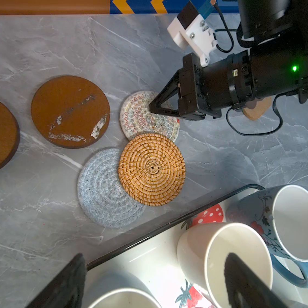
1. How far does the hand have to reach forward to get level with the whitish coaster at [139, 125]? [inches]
Estimated 9.5 in.
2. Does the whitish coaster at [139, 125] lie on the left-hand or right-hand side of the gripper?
It's left for the whitish coaster at [139, 125].
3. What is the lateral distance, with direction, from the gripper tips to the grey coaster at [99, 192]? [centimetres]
Looks like 8.0 cm to the left.
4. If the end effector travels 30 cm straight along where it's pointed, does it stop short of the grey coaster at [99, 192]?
No.
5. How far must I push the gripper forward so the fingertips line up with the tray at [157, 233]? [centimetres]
About 12.7 cm, forward only.
